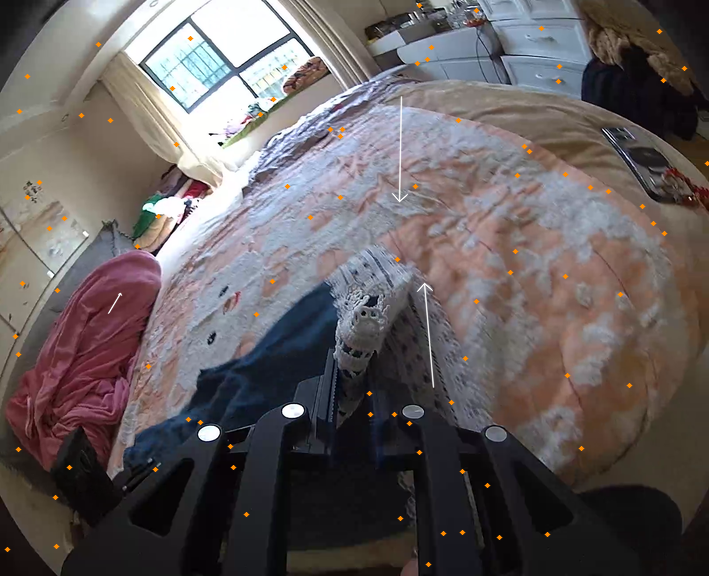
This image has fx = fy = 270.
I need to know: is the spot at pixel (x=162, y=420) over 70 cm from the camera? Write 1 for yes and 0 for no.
0
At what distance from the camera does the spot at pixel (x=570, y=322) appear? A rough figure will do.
14 cm
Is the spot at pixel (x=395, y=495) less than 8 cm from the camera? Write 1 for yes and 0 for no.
0
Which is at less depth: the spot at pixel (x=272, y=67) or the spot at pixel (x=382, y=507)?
the spot at pixel (x=382, y=507)
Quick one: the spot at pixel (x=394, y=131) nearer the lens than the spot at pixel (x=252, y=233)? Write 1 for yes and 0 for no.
1
